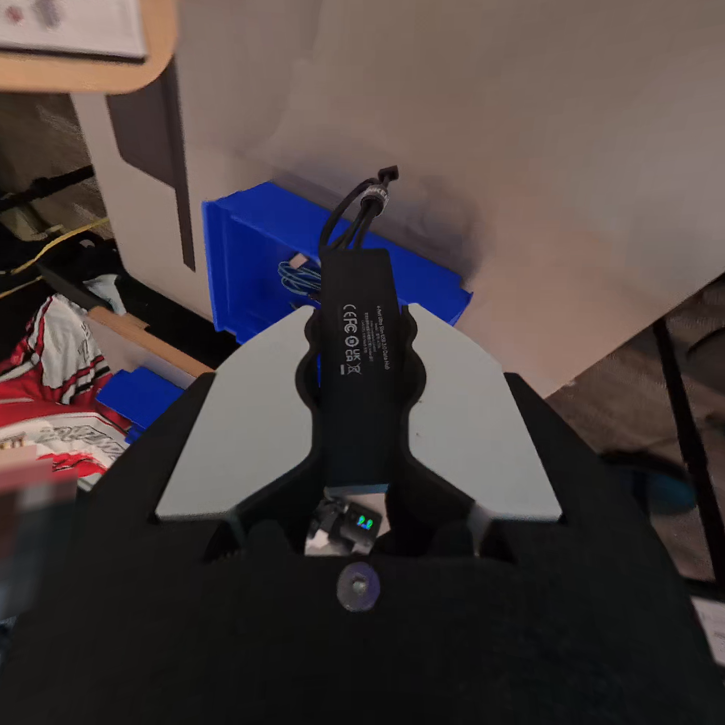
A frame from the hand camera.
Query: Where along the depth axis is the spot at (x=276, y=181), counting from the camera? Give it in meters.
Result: about 0.423 meters
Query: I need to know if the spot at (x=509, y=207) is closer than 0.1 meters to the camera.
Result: no
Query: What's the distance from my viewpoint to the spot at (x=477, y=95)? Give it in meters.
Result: about 0.284 meters
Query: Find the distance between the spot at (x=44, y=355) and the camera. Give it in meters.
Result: about 1.013 meters
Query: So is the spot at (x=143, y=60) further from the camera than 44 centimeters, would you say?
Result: no
